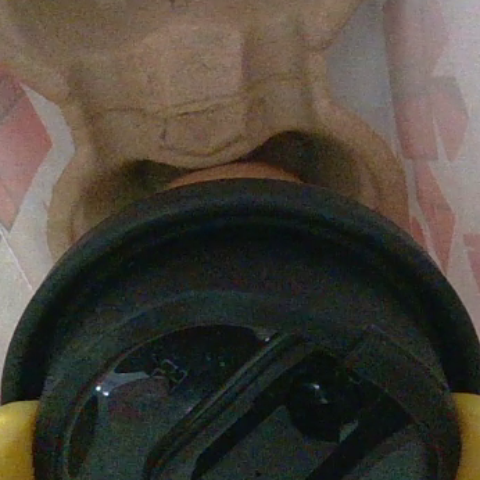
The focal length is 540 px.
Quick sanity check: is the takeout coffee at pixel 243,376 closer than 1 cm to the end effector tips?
no
